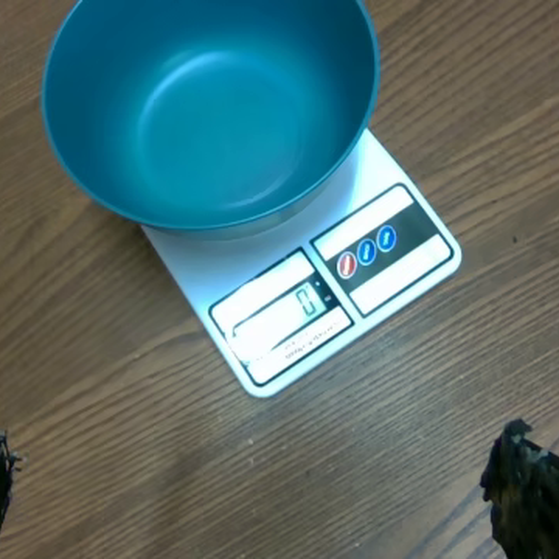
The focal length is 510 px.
(1) Exercise: find the lateral displacement from the fingertips to the blue bowl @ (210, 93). Measure in metres.
Solution: 0.027 m to the left
(2) how much to nudge the hand left or right for the scale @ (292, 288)
Measure in metres.
Solution: 0.023 m to the right
(3) After a 0.19 m push forward along its pointing axis, is the end effector still shy of the blue bowl?
Solution: Yes
